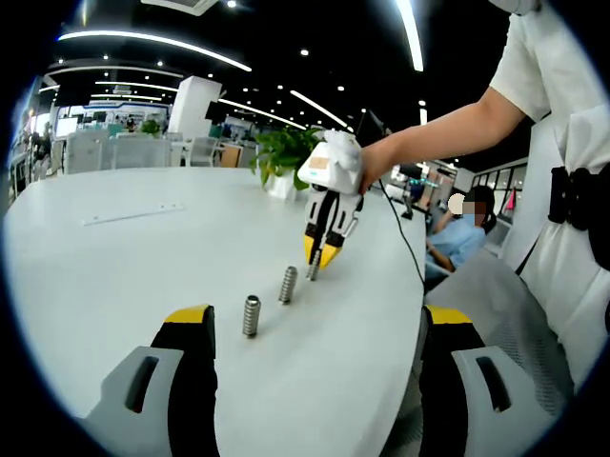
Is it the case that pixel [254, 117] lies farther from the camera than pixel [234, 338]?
Yes
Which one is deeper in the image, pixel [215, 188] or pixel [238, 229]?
Pixel [215, 188]
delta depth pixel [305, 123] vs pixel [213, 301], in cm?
556.0 centimetres
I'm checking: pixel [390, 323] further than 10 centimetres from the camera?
Yes
